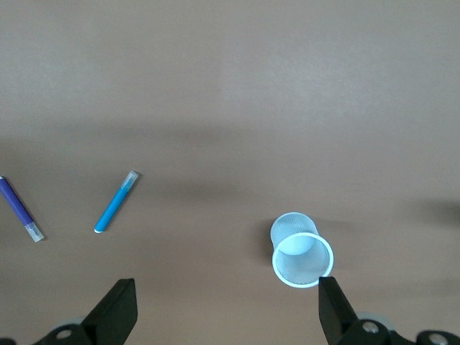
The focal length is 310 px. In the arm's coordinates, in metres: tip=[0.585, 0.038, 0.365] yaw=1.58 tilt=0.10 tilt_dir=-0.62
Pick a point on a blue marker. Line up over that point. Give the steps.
Blue marker: pixel (131, 177)
Where the gripper would land: (252, 163)
Error right in the picture ≈ -0.207 m
Error up in the picture ≈ -0.023 m
Picture right, in the arm's axes = (cos(yaw), sin(yaw)) = (cos(1.58), sin(1.58)) = (-0.009, 1.000)
Picture up, in the arm's axes = (-sin(yaw), cos(yaw)) = (-1.000, -0.009)
Move = error right × picture right + error up × picture up = -0.207 × (-0.009, 1.000) + (-0.023) × (-1.000, -0.009) = (0.025, -0.207) m
Goal = tip + move = (0.585, 0.038) + (0.025, -0.207) = (0.610, -0.169) m
Distance to move = √(0.025² + (-0.207)²) = 0.209 m
Lined up already (within 0.02 m)? 0.209 ≥ 0.02, so no
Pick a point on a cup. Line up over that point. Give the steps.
Cup: pixel (302, 260)
Where the gripper would land: (252, 163)
Error right in the picture ≈ 0.087 m
Error up in the picture ≈ -0.164 m
Picture right, in the arm's axes = (cos(yaw), sin(yaw)) = (cos(1.58), sin(1.58)) = (-0.009, 1.000)
Picture up, in the arm's axes = (-sin(yaw), cos(yaw)) = (-1.000, -0.009)
Move = error right × picture right + error up × picture up = 0.087 × (-0.009, 1.000) + (-0.164) × (-1.000, -0.009) = (0.163, 0.088) m
Goal = tip + move = (0.585, 0.038) + (0.163, 0.088) = (0.748, 0.126) m
Distance to move = √(0.163² + 0.088²) = 0.185 m
Lined up already (within 0.02 m)? 0.185 ≥ 0.02, so no
